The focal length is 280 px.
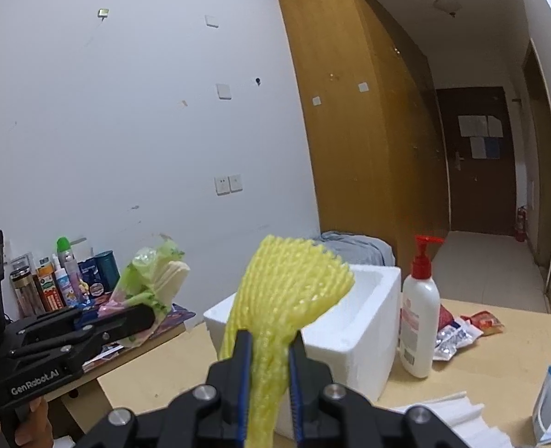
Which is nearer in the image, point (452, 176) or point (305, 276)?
point (305, 276)

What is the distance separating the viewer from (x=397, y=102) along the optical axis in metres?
1.799

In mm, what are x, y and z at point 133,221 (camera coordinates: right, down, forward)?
(-596, -25, 1090)

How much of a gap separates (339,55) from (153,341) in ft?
6.200

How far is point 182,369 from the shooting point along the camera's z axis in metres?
0.432

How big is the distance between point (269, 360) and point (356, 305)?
277 millimetres

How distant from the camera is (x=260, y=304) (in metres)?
0.129

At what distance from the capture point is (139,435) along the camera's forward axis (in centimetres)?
5.6

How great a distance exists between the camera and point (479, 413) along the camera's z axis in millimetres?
215

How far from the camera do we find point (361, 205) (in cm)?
181.0

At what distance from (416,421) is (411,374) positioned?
13.71 inches

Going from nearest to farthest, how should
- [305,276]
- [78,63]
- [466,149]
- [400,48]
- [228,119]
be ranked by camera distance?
[305,276], [78,63], [228,119], [400,48], [466,149]

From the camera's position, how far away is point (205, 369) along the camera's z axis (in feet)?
1.407

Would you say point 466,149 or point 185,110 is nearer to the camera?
point 185,110

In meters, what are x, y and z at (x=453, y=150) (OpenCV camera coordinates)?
(2.469, -1.122, 3.307)

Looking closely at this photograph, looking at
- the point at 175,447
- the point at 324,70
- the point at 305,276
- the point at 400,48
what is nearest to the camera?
the point at 175,447

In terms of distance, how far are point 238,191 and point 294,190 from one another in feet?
1.552

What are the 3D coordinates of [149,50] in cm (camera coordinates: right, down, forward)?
(-59.6, -87.8, 109.6)

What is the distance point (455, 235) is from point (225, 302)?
392.0 centimetres

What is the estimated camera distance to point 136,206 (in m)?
1.100

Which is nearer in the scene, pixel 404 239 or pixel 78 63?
pixel 78 63

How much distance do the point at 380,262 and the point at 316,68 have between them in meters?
1.370

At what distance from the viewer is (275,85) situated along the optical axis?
172.0 cm
